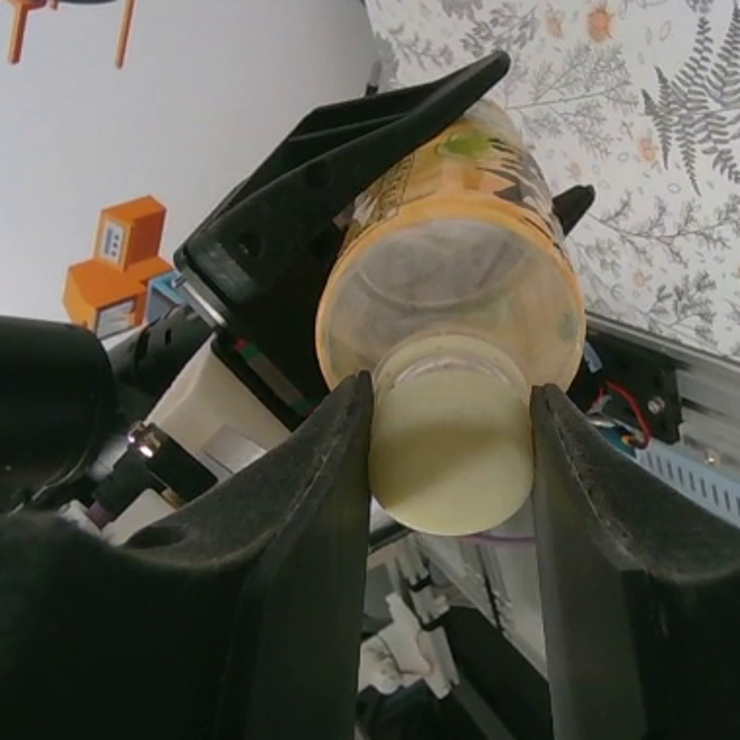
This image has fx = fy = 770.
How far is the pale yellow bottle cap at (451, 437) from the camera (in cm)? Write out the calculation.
Actual span ≈ 3.6 cm
Opposite edges: (451, 335), (451, 534)
Span in pixels = 534 - 335 = 199 px
Depth = focal length × actual span / span in pixels = 770 × 3.6 / 199 = 13.9 cm
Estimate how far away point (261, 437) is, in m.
0.215
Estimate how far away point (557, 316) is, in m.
0.167
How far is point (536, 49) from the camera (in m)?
0.528
